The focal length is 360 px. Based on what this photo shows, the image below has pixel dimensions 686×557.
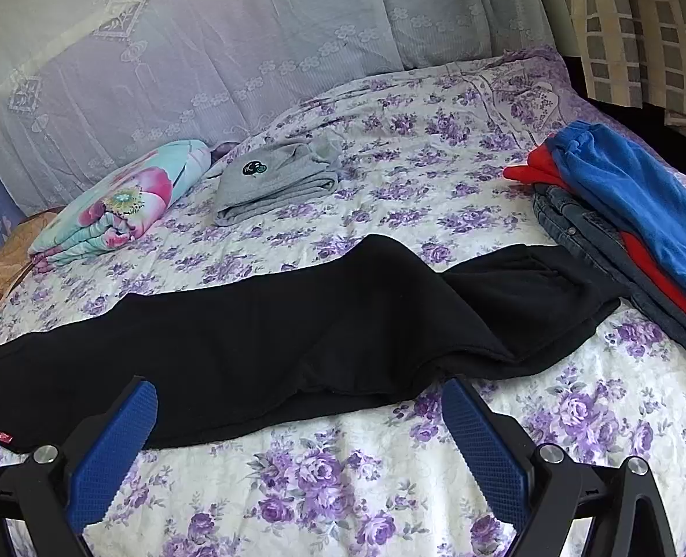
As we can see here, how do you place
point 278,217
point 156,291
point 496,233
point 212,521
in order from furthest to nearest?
point 278,217
point 156,291
point 496,233
point 212,521

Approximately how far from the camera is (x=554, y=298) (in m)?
0.221

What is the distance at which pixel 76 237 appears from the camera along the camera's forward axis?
25.63 inches

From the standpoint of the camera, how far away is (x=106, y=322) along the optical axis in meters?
0.379

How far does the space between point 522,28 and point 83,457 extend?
1.102 m

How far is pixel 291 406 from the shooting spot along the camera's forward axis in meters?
0.225

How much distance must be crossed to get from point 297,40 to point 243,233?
570 millimetres

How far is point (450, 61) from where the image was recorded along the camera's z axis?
2.497 ft

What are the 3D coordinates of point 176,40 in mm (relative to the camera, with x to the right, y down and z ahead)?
(-444, -674, 755)

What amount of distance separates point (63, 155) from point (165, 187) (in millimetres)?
611

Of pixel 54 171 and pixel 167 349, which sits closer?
pixel 167 349

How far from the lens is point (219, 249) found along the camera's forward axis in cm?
51.7

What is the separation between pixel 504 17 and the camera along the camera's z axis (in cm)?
68.4

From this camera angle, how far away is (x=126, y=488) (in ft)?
0.614

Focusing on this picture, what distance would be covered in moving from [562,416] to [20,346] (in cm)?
58.5

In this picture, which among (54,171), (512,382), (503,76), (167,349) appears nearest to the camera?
(512,382)

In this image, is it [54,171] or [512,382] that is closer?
[512,382]

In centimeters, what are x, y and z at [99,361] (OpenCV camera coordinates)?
(-26.2, 9.2, 31.5)

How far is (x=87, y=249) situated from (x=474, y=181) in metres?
0.789

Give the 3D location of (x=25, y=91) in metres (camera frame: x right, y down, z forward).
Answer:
(-1.062, -0.662, 0.721)

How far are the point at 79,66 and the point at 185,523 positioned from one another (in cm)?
123.0

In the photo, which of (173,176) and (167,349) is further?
(173,176)

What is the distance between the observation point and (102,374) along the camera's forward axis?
11.69 inches
